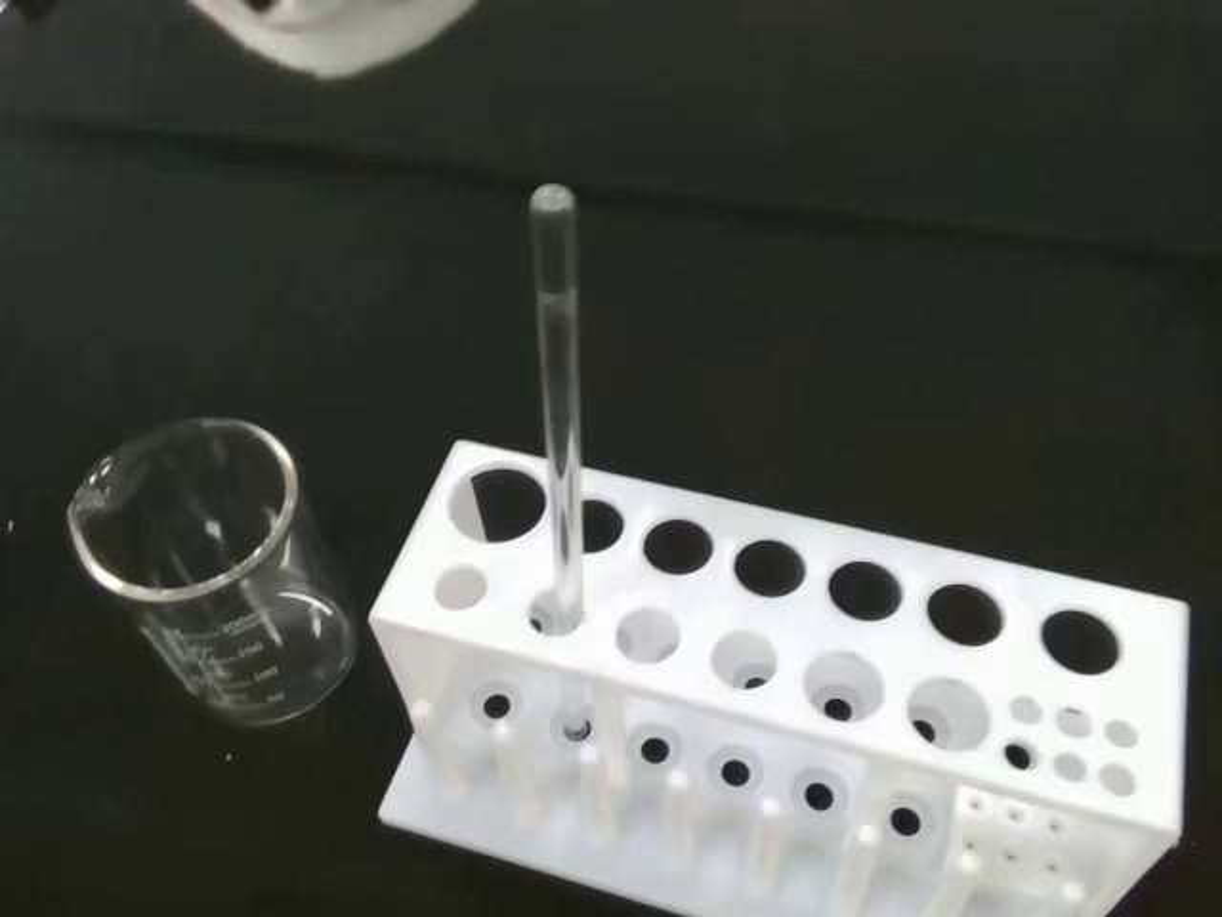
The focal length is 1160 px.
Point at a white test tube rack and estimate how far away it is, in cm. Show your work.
Position in the image: (802, 709)
Edge pixels: (372, 632), (1182, 814)
Size in pixels = √((1182 - 372)² + (814 - 632)²) = 830 px
Physical size ≈ 22.7 cm
Depth = focal length · physical size / size in pixels = 1160 · 22.7 / 830 = 31.7 cm
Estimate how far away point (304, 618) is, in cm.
39.2
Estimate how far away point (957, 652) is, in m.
0.327
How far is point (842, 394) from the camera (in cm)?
49.8
